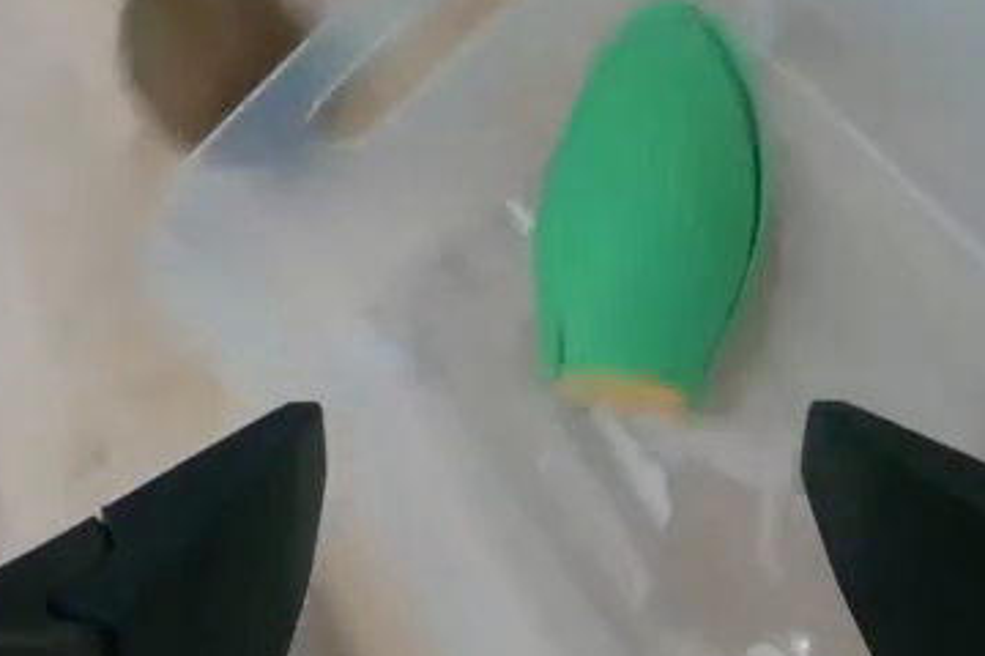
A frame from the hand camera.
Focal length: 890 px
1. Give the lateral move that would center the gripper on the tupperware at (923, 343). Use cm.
right 8.1
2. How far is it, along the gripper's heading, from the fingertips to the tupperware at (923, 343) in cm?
7.6
